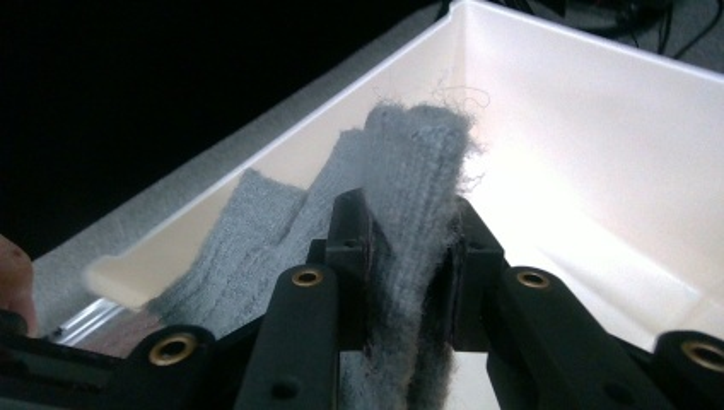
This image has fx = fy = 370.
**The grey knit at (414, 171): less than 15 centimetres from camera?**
Yes

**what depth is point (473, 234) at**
8.1 centimetres

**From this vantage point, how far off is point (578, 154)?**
25.2 centimetres

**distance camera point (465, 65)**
28.1 centimetres

